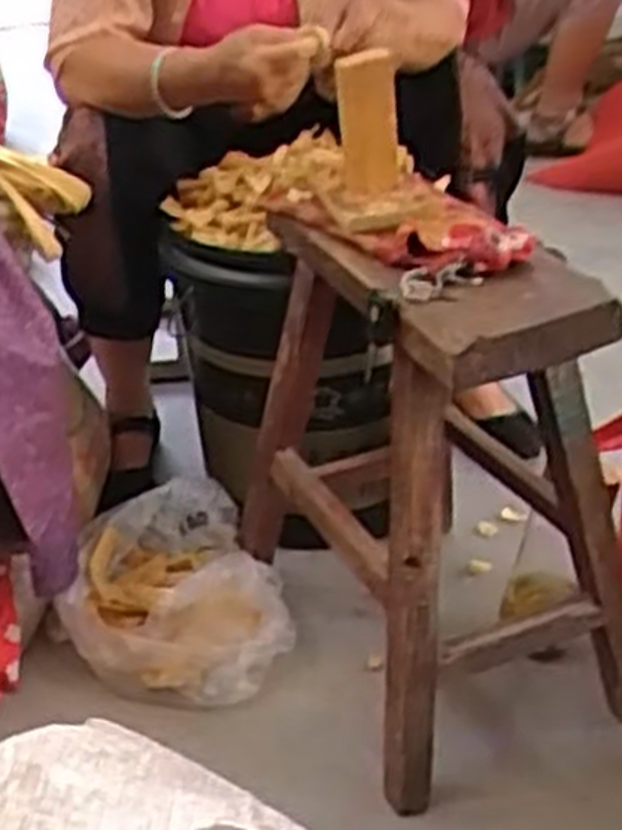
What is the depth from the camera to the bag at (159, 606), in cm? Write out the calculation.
Edges: (116, 507), (237, 703)
Physical span parallel to the image plane ≈ 24.1 cm
Span in pixels = √((237 - 116)² + (703 - 507)²) = 230 px
Focal length ≈ 1190 px
Depth = focal length × physical span / span in pixels = 1190 × 24.1 / 230 = 124.7 cm
